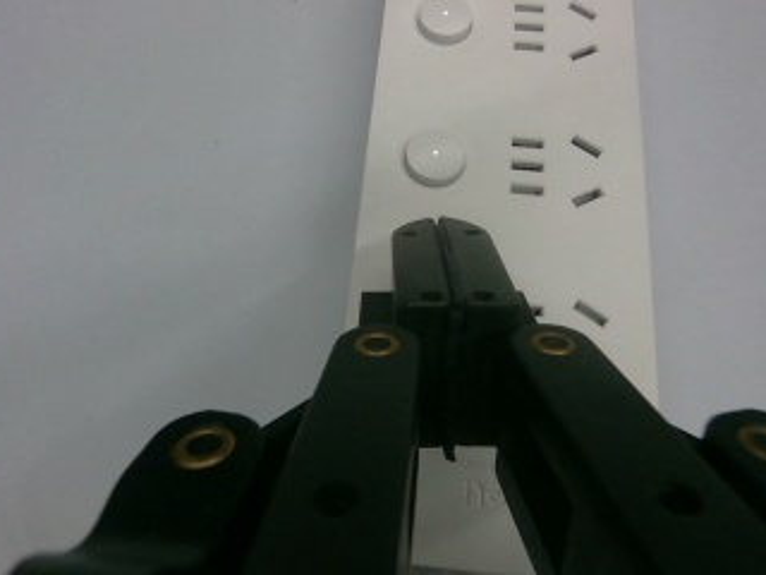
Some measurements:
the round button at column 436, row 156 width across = 1.5 cm
